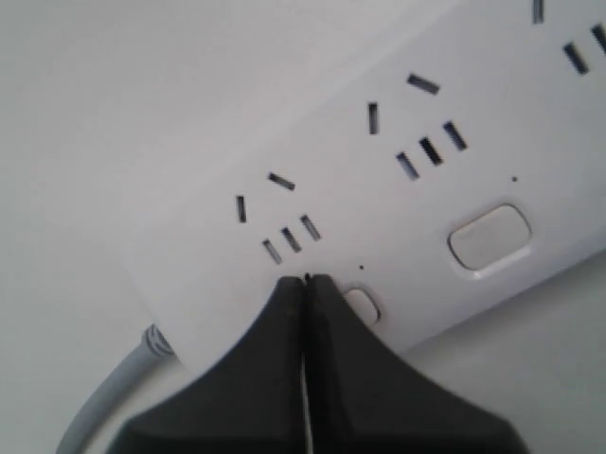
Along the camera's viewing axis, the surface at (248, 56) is 15 cm out.
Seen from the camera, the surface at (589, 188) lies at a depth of 10 cm.
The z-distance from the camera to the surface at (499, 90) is 10 cm.
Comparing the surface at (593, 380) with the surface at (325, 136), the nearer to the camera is the surface at (325, 136).
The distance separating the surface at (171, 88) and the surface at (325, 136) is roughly 7 cm.
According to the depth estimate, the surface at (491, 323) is 15 cm from the camera.
